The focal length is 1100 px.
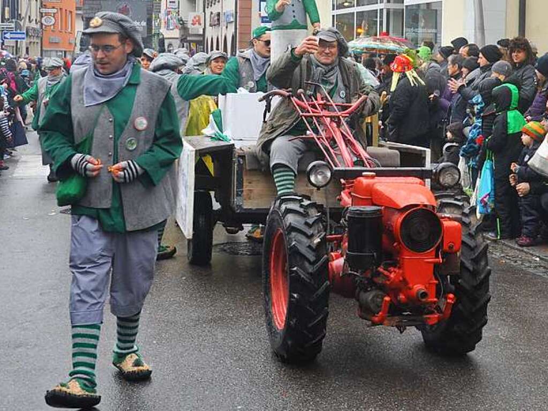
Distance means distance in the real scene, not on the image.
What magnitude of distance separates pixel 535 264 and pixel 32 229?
17.8 ft

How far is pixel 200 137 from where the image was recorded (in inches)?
392

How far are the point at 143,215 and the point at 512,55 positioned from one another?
7.29 metres

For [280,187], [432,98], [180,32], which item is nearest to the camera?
[280,187]

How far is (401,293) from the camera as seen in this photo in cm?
605

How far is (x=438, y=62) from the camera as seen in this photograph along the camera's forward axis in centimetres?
1725

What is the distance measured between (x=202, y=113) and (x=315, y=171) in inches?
197

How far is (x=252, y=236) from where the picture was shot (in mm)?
11062

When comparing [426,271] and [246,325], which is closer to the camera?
[426,271]

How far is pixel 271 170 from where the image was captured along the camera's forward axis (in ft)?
27.7

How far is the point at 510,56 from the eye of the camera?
1220 cm

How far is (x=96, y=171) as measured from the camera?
570 cm

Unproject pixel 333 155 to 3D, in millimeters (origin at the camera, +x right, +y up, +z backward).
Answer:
(432, 366, -7973)

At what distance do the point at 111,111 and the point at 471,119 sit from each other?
782cm

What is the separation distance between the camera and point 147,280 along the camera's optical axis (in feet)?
19.7

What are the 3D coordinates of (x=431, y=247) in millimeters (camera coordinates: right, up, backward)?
(862, -229, -6000)

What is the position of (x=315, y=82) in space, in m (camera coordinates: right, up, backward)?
(0.33, 0.98, -8.73)

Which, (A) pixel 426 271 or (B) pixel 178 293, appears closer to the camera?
(A) pixel 426 271

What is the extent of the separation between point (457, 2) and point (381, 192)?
15837 mm

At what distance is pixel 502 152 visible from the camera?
1144cm

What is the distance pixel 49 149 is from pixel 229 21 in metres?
47.1

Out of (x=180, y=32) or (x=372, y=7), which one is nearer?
(x=372, y=7)

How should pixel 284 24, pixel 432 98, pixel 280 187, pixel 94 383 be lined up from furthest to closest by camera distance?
1. pixel 432 98
2. pixel 284 24
3. pixel 280 187
4. pixel 94 383
